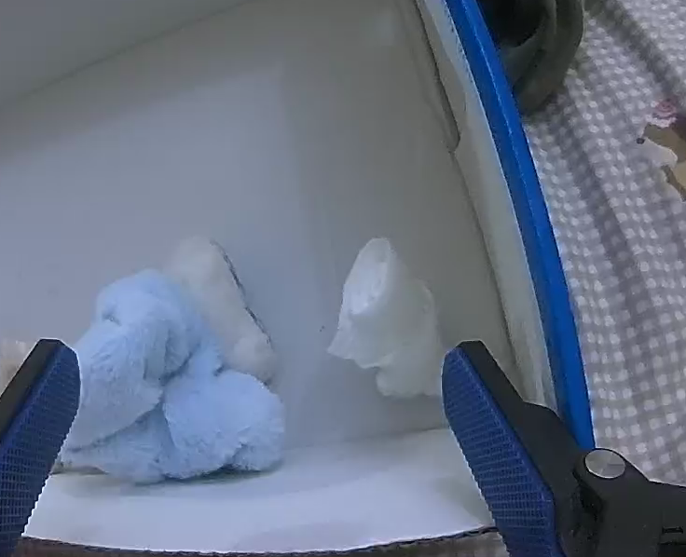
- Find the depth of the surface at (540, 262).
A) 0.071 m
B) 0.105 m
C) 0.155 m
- B)
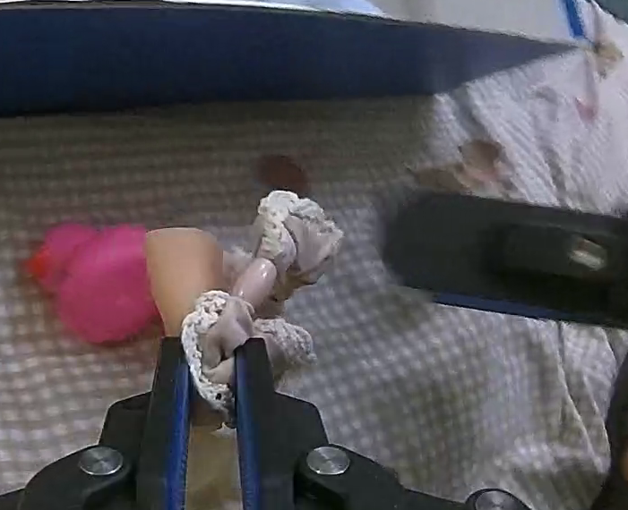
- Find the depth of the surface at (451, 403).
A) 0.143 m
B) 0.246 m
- B)
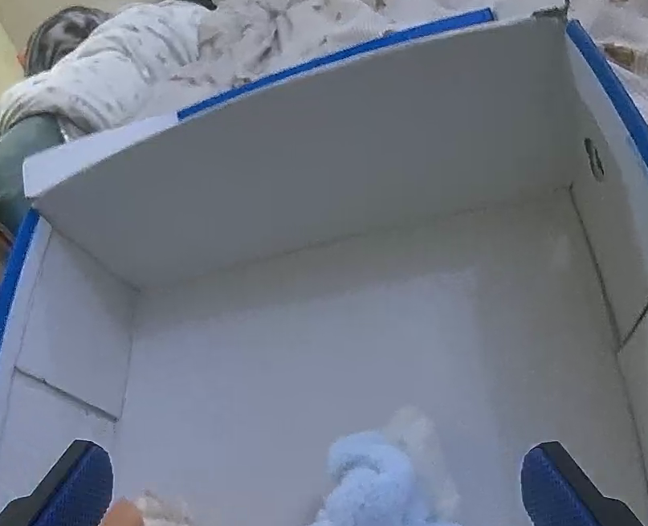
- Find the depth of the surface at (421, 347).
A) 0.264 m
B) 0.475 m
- A)
